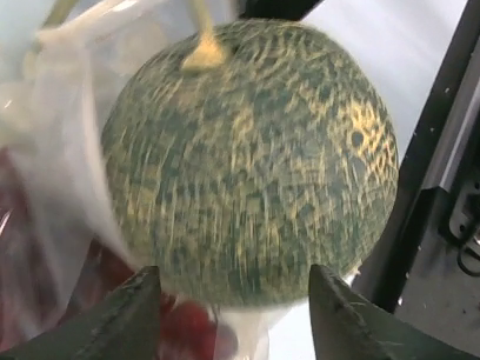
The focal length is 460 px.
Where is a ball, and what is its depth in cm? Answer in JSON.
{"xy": [253, 161], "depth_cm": 14.2}
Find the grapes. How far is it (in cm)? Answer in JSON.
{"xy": [182, 348], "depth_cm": 20.1}
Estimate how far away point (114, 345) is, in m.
0.096
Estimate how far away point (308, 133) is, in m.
0.144
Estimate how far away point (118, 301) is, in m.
0.111
